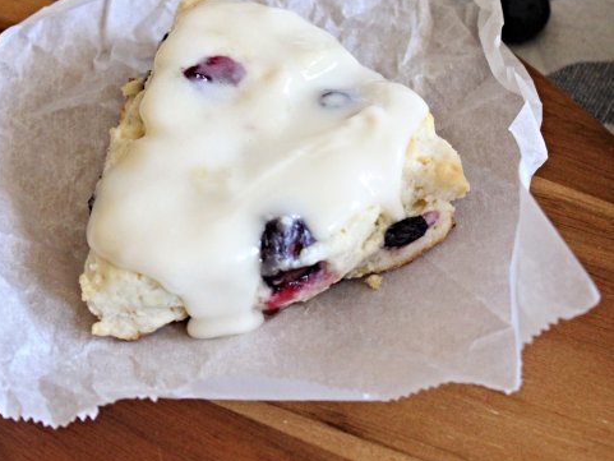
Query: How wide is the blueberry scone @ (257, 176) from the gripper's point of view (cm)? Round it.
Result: About 9 centimetres across.
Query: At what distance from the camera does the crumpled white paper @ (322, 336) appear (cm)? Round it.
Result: Close to 37 centimetres.
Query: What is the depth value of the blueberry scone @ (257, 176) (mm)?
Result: About 368 millimetres from the camera.
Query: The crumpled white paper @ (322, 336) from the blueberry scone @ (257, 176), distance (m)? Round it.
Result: It's about 0.04 metres.
